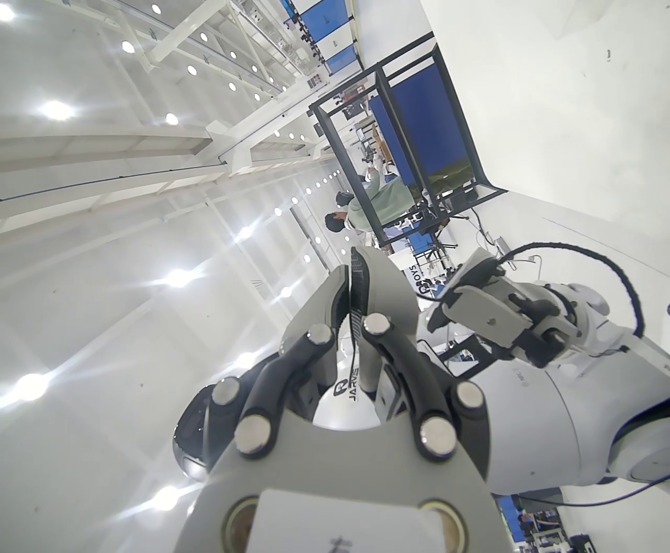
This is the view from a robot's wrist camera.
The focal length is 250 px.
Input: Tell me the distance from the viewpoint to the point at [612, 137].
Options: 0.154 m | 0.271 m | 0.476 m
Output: 0.271 m
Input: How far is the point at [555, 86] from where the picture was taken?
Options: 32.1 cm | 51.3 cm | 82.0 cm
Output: 32.1 cm
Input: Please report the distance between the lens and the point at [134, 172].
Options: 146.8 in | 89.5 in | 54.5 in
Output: 146.8 in
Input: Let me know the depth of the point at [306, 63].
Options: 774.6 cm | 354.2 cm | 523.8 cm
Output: 523.8 cm
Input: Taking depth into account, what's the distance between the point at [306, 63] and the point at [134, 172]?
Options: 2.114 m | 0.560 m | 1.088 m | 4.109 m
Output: 4.109 m
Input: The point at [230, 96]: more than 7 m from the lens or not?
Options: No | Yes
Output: No
